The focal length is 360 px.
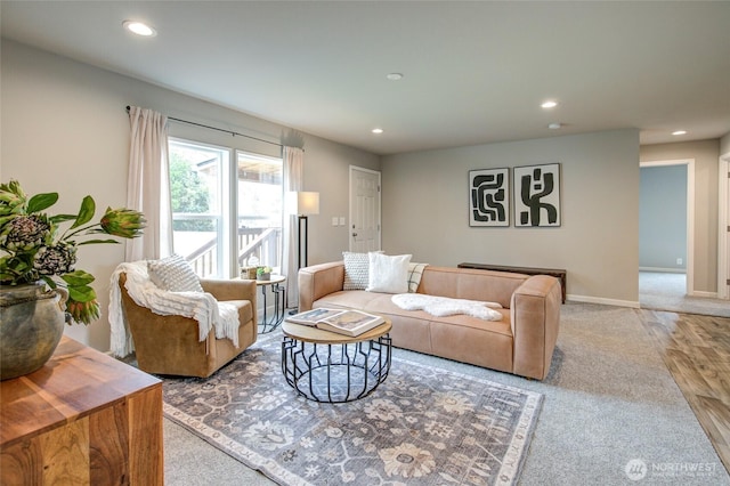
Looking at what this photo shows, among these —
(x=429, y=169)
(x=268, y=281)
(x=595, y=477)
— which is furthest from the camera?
(x=429, y=169)

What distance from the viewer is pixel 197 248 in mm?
3809

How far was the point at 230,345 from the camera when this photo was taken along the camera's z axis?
110 inches

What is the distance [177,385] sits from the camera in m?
2.52

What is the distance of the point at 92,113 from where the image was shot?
285cm

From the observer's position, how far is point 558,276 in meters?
4.97

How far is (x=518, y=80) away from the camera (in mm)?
3100

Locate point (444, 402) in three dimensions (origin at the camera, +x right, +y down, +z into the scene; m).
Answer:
(0.51, 1.02, 2.31)

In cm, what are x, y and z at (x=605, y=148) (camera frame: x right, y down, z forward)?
(323, -126, 486)

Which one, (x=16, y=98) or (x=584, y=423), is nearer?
(x=584, y=423)

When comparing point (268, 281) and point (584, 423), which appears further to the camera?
point (268, 281)

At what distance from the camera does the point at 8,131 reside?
7.95 ft

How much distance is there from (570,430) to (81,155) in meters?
3.83

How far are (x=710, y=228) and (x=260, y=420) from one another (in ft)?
22.3

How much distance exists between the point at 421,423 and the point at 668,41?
116 inches

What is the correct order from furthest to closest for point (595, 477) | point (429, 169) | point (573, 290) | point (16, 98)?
point (429, 169), point (573, 290), point (16, 98), point (595, 477)

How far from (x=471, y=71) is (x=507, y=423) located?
8.37 ft

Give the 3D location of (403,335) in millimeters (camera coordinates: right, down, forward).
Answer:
(329, 799, 3109)

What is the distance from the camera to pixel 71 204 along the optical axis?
2.76 metres

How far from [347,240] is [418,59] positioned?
3415 mm

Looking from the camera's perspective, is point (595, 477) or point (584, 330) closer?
point (595, 477)

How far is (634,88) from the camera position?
3.27 metres

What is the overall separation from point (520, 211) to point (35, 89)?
5534 millimetres
